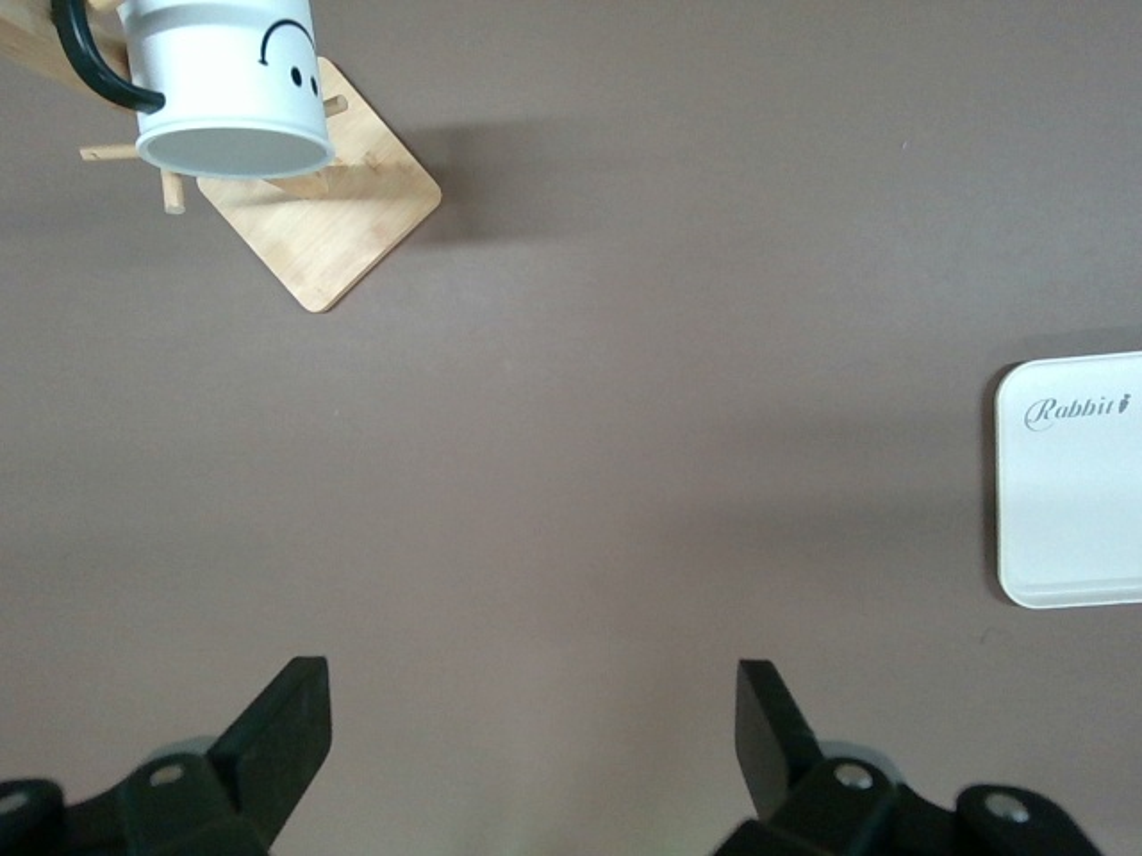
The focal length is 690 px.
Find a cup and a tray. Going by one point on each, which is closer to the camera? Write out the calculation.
Cup: at (223, 81), depth ≈ 31.5 cm
Tray: at (1071, 518), depth ≈ 60.4 cm
Depths: 31.5 < 60.4
Closer to the camera: cup
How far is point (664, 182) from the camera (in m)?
0.59
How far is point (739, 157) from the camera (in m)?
0.58
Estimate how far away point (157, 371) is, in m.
0.64
